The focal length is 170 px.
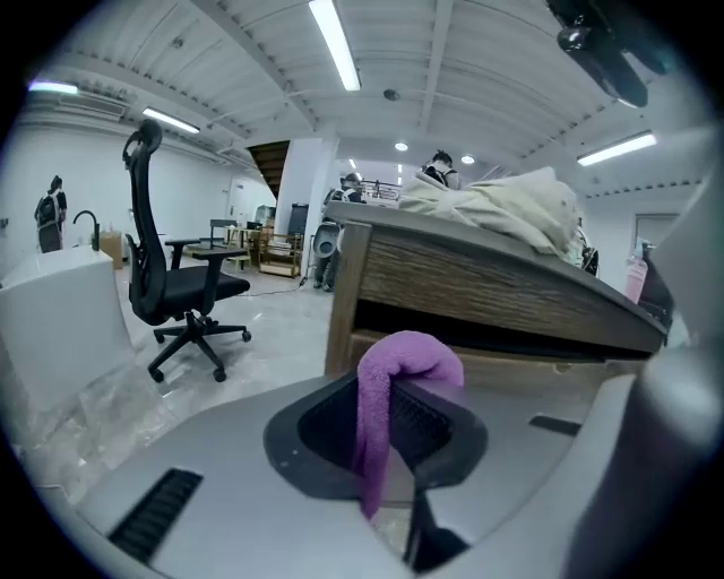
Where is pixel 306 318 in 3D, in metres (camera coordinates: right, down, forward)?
(-0.542, 0.287, 1.507)

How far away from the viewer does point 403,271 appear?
11.8 centimetres

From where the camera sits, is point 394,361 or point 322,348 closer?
point 394,361

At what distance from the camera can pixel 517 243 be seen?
0.307ft

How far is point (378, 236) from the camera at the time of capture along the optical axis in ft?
0.374

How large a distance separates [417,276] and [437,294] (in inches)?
0.89

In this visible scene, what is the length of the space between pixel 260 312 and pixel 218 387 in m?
0.891

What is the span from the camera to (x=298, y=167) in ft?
8.950

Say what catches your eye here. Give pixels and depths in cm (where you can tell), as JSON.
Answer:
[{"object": "black office chair", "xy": [170, 283]}, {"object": "cloth", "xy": [373, 396], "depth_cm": 8.8}]

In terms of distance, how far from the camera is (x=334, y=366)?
0.134 meters

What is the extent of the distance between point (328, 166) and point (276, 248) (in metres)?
1.703

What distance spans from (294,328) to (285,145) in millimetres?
3740

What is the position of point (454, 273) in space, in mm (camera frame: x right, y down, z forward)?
(64, -10, 113)

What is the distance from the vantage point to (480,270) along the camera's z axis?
4.33 inches

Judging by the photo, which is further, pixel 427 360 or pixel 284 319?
pixel 284 319

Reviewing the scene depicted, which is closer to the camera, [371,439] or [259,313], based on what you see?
[371,439]

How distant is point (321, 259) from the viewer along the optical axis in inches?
88.23

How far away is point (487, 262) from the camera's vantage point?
108mm
